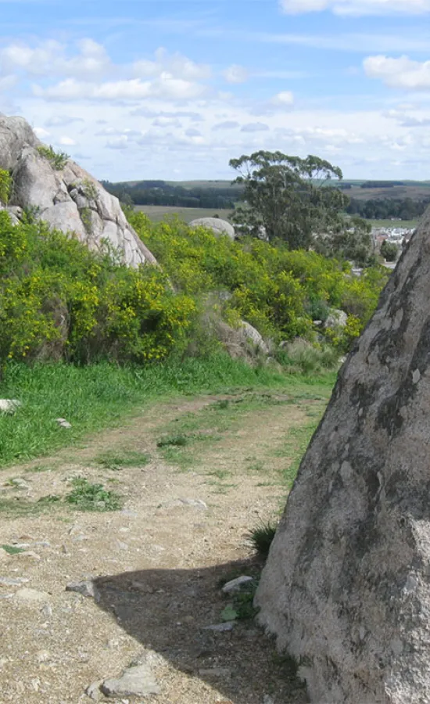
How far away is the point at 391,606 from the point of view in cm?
323

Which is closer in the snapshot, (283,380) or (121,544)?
(121,544)

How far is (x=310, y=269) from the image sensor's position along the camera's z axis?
21.6 metres

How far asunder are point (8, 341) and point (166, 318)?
3.01 metres

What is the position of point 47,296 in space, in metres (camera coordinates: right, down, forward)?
(-2.53, -0.84, 12.91)

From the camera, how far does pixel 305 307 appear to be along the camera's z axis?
20500 mm

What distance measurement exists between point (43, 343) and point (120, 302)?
5.60 feet

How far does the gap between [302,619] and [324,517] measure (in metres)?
0.44

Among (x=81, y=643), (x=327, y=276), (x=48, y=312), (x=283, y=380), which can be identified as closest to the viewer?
(x=81, y=643)

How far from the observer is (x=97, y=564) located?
5250 millimetres

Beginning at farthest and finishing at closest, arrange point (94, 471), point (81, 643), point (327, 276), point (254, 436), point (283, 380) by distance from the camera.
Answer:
point (327, 276), point (283, 380), point (254, 436), point (94, 471), point (81, 643)

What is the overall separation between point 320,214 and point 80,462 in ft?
124

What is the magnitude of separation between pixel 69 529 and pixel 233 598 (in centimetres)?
185

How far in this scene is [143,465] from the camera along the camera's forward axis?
337 inches

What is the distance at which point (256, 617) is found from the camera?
162 inches

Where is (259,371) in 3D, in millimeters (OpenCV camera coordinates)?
(803, 348, 15562)

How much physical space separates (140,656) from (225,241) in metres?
19.1

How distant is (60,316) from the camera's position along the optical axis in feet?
43.3

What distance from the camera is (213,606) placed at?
4.57 meters

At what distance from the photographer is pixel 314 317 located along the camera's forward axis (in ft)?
67.6

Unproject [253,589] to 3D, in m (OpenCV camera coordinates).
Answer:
(0.21, 1.27, 4.60)

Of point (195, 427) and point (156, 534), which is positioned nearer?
point (156, 534)

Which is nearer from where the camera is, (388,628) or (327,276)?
(388,628)
